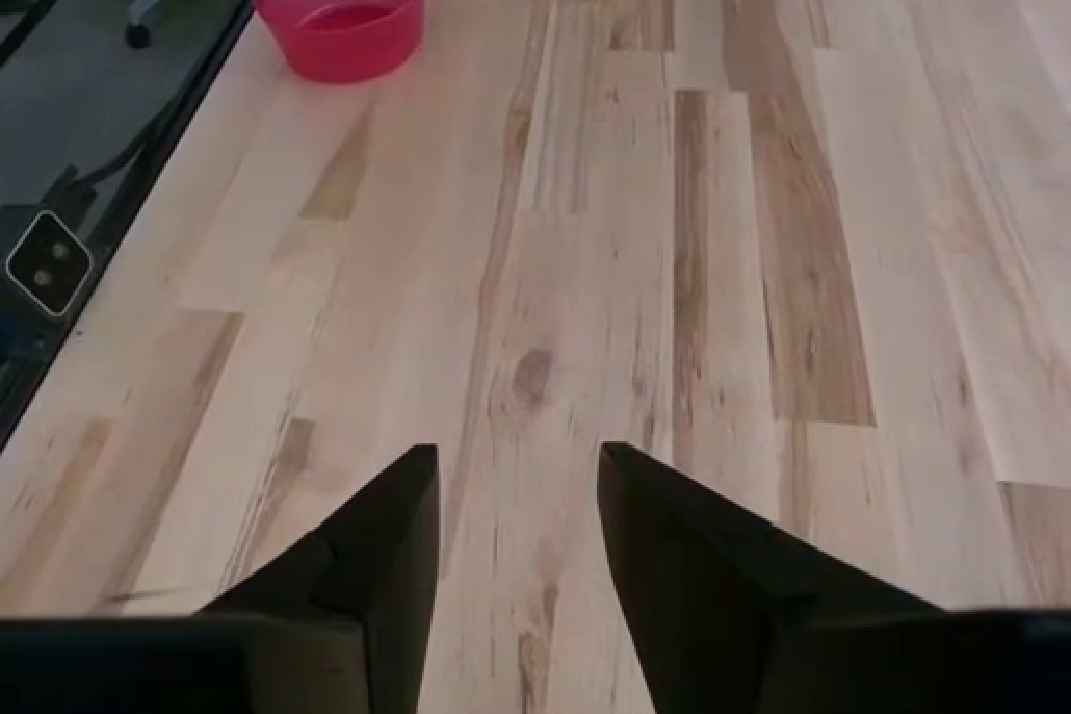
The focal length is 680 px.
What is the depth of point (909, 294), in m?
0.337
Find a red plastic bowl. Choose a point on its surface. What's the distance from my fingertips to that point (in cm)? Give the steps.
Where the fingertips would meet: pixel (530, 472), depth: about 10.9 cm
Red plastic bowl: pixel (375, 30), depth: about 43.7 cm
Forward = object depth - fingertip depth = 43.7 - 10.9 = 32.8 cm
Right of the fingertips: about -6.9 cm
Down from the fingertips: about -23.1 cm
Distance = sqrt(forward^2 + right^2 + down^2) = sqrt(32.8^2 + (-6.9)^2 + (-23.1)^2) = 40.7 cm
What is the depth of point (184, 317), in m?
0.364
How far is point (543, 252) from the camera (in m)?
0.370
